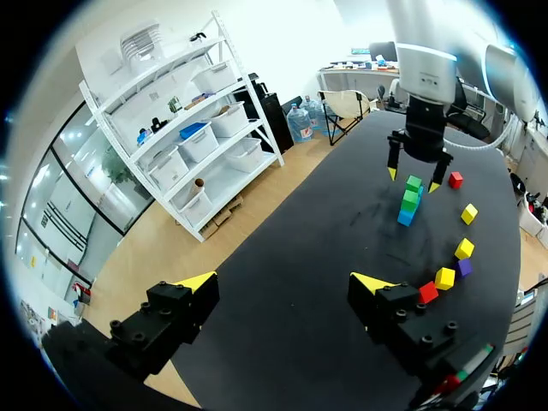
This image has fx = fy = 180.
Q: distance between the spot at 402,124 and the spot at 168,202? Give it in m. ~1.507 metres
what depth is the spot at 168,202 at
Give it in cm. It's roughly 116.8 centimetres from the lens.
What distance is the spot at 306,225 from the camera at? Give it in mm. 396 millimetres, roughly.
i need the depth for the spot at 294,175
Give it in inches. Roughly 67.1 inches from the viewpoint.
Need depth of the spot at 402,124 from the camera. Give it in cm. Somewhere near 55.1 centimetres.
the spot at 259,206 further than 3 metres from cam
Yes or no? no
